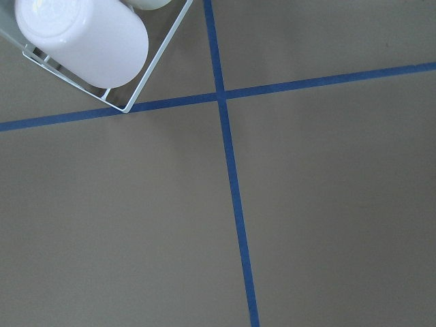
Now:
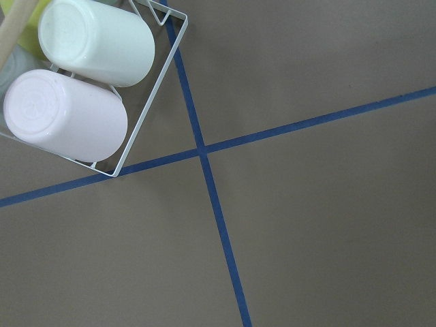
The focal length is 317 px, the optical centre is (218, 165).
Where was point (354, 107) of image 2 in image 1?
[388, 68]
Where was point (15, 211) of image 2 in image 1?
[16, 137]
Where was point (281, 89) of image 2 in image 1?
[314, 39]
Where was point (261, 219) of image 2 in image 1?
[275, 174]
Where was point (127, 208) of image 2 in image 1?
[136, 147]
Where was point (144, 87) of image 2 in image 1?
[165, 19]
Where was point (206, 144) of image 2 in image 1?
[226, 89]
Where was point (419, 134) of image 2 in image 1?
out of view
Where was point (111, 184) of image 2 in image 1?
[121, 120]
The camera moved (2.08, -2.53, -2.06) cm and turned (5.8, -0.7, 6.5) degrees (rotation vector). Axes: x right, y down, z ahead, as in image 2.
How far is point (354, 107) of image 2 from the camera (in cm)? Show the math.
In image 1: (388, 68)
Lens distortion: small
With the camera's turn undone = (388, 68) rotated by (-5.8, 0.7, -6.5) degrees = (378, 83)
Disparity in x = 378 - 354 = 24 px
Pixels from centre = 378 - 218 = 160 px
Depth = (focal length · move right - pixels from centre · move ahead) / disparity = (317 · 2.08 - 160 · (-2.06)) / 24 = (659.36 - (-329.6)) / 24 = 988.96 / 24 = 41.2 cm
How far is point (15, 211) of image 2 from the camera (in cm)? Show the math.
In image 1: (16, 137)
Lens distortion: small
With the camera's turn undone = (16, 137) rotated by (-5.8, 0.7, -6.5) degrees = (21, 192)
Disparity in y = 192 - 211 = -19 px
Pixels from centre = 192 - 165 = 27 px
Depth = (focal length · move down - pixels from centre · move ahead) / disparity = (317 · (-2.53) - 27 · (-2.06)) / (-19) = (-802.01 - (-55.62)) / (-19) = -746.39 / (-19) = 39.3 cm
